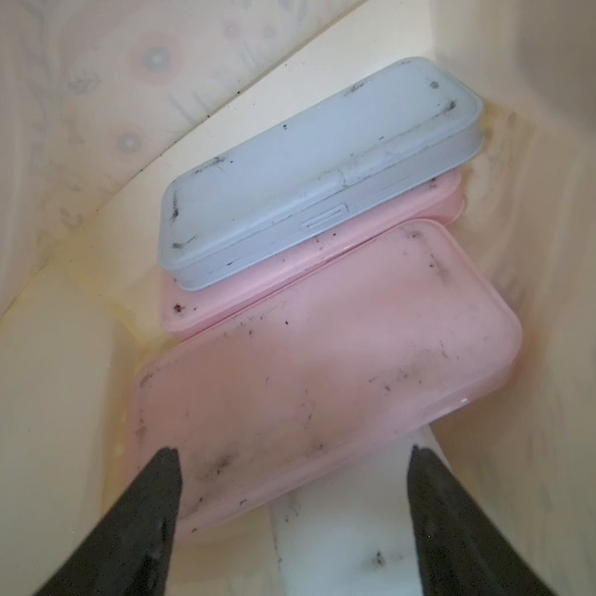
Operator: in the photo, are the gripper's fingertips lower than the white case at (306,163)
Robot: Yes.
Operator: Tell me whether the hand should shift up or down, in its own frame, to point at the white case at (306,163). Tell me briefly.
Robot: Shift up.
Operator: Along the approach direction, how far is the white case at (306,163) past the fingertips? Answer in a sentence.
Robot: Moving straight along its axis, the tool tip reaches the level of the white case at (306,163) after 0.150 meters.
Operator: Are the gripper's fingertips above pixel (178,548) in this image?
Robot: Yes.
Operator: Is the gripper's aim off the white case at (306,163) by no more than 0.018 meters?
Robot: No
